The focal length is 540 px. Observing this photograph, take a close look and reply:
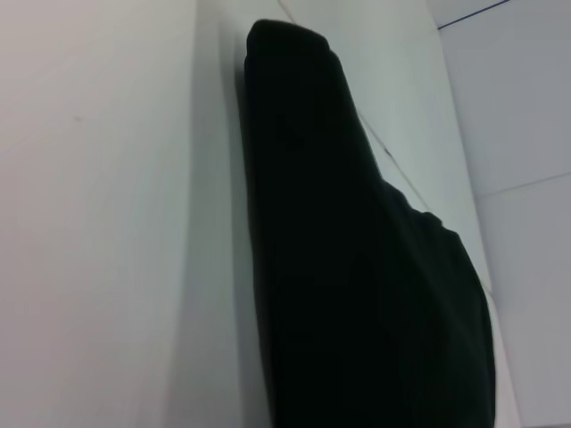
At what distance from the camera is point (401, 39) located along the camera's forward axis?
70.0 cm

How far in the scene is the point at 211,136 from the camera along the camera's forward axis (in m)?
0.233

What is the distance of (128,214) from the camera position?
17.5 cm

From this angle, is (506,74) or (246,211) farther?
(506,74)

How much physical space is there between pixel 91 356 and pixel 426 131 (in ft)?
2.016

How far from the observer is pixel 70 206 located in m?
0.155

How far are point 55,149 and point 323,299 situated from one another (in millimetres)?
116

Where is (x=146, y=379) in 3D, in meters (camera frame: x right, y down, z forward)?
(-0.040, 0.049, 0.164)

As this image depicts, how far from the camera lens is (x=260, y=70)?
0.847ft

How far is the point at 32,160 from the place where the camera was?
0.487 ft

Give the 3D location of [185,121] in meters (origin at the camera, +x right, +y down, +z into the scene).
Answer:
(-0.038, -0.038, 0.218)

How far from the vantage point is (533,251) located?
33.43 inches

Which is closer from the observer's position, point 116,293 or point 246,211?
point 116,293

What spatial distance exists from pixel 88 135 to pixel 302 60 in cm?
12.4

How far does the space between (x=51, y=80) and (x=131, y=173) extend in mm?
37

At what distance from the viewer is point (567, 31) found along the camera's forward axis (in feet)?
3.094

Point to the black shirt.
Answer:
[357, 268]

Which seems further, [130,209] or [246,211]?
[246,211]
